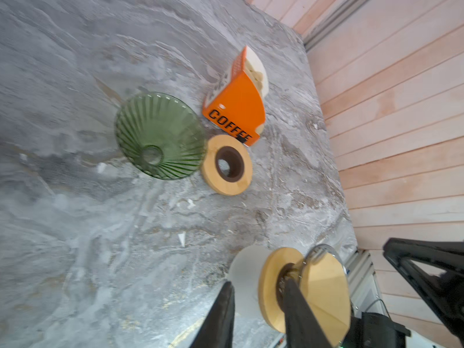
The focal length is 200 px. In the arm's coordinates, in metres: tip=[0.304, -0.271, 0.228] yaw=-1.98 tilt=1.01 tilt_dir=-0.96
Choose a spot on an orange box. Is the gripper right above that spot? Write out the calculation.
Orange box: pixel (233, 104)
Where the gripper would land: (147, 268)
Offset right in the picture ≈ 0.071 m
Offset up in the picture ≈ 0.229 m
Picture right, in the arm's axes = (cos(yaw), sin(yaw)) = (cos(-1.98), sin(-1.98)) = (-0.398, -0.917)
Picture up, in the arm's axes = (-sin(yaw), cos(yaw)) = (0.917, -0.398)
Move = offset right × picture right + offset up × picture up = 0.071 × (-0.398, -0.917) + 0.229 × (0.917, -0.398) = (0.182, -0.156) m
Goal = tip + move = (0.304, -0.271) + (0.182, -0.156) = (0.486, -0.427) m
Distance to move = √(0.182² + (-0.156)²) = 0.240 m
Lined up (within 0.02 m)? 0.240 ≥ 0.02, so no
